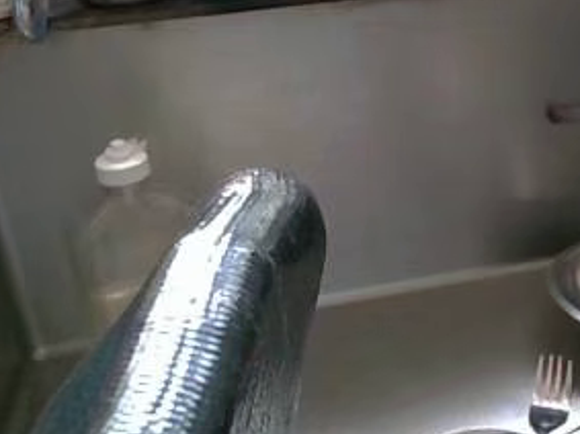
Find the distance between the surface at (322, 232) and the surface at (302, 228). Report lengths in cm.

1.0 cm

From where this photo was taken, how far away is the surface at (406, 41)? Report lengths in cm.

53.1 cm

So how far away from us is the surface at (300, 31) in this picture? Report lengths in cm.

52.1 cm

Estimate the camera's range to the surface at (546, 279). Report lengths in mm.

587 mm

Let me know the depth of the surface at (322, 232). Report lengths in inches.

4.0 in

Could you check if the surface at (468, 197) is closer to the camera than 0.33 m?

no

